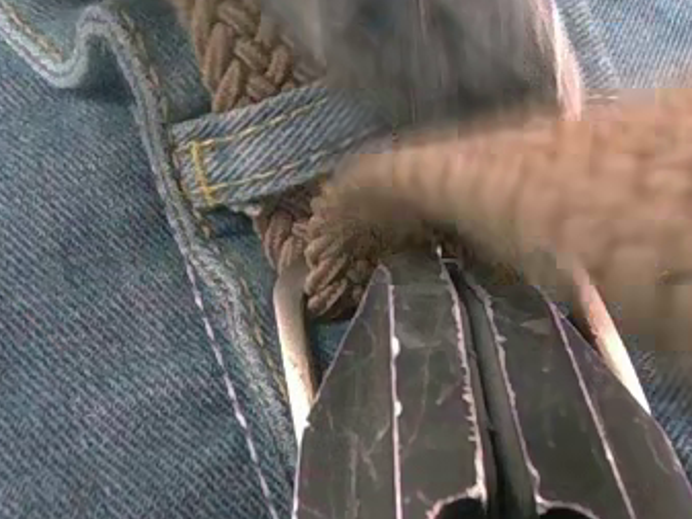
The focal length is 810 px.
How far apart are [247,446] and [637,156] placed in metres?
0.063

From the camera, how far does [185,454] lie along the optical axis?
0.346ft

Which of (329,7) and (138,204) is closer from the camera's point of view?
(329,7)

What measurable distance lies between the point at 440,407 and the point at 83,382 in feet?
0.208

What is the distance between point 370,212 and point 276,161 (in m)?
0.024

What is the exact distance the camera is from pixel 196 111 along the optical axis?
0.398 ft

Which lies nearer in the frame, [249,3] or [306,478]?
[306,478]

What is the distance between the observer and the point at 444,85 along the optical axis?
96 millimetres

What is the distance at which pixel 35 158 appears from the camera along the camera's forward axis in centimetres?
12.8

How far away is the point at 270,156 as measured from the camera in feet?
0.372

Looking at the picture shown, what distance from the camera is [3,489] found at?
0.104 m

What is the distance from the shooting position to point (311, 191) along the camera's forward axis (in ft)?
0.360

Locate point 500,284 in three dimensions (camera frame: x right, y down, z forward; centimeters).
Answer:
(1.5, 0.2, 8.0)

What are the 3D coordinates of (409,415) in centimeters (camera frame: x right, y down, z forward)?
(0.5, 1.2, 6.3)

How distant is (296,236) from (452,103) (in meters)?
0.029

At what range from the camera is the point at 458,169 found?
3.21 inches

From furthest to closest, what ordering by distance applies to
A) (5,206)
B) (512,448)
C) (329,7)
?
(5,206) > (329,7) > (512,448)

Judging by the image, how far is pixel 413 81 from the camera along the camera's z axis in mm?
97

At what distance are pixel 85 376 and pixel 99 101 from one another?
1.87 inches

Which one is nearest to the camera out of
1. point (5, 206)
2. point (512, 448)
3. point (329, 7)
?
point (512, 448)

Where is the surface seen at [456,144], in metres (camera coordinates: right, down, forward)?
(0.012, -0.012, 0.086)

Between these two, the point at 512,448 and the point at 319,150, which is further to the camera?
the point at 319,150

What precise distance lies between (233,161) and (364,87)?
0.025 meters
